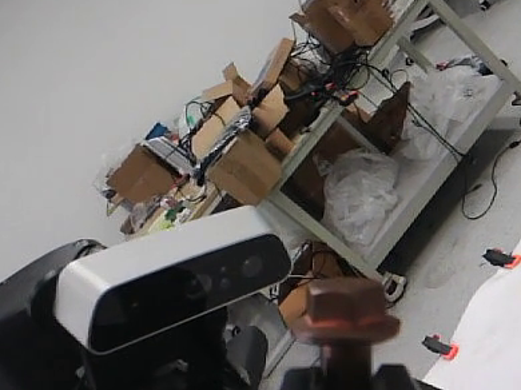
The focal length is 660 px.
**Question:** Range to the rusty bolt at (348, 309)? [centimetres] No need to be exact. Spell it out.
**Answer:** eleven centimetres

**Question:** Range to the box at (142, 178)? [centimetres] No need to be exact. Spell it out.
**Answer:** three hundred twenty-one centimetres

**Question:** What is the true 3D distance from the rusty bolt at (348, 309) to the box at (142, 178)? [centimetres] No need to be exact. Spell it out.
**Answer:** three hundred twenty-six centimetres

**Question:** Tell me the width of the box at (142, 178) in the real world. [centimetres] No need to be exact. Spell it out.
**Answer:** twenty-three centimetres

